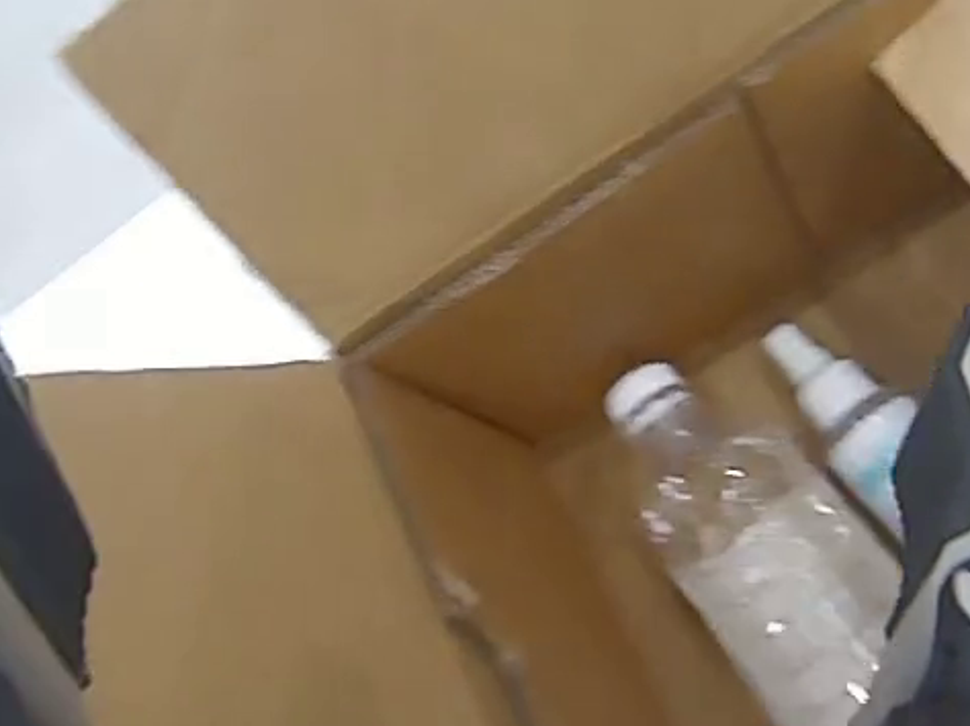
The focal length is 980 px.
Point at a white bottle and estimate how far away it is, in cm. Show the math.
Location: (754, 534)
Opposite edges: (693, 605), (841, 502)
Size in pixels = sqrt((841 - 693)**2 + (605 - 502)**2) = 180 px
Actual size ~ 6.5 cm
Distance = focal length * actual size / size in pixels = 980 * 6.5 / 180 = 35.4 cm
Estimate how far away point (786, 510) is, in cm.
35.4
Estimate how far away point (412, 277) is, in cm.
31.1
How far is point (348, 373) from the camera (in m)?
0.32
